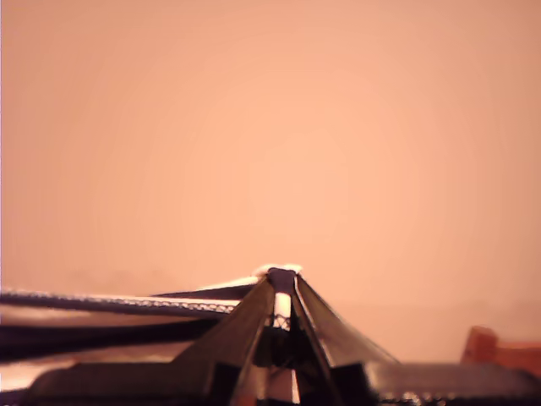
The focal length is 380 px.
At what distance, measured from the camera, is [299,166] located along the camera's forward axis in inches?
20.62

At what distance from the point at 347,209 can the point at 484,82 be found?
22.9 cm

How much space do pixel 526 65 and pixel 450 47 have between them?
0.092 meters

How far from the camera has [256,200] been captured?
54.5 centimetres

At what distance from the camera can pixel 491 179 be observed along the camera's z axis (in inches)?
19.92

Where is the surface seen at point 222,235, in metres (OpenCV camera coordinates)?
(-0.078, 0.048, 0.566)

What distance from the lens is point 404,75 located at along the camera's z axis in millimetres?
477

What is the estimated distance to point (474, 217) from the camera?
524 millimetres

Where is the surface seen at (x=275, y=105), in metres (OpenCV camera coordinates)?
(-0.001, -0.128, 0.502)

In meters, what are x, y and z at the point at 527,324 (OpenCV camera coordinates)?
(0.368, 0.179, 0.565)

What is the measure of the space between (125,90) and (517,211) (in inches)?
21.50

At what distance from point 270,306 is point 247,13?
448mm

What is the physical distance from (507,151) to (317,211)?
0.254 metres

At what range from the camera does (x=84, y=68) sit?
1.673 ft

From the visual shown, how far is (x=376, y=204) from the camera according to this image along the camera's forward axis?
531 mm

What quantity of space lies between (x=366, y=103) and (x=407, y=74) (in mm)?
58

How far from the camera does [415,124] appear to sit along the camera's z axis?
494mm

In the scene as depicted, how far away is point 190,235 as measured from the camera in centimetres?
57.1
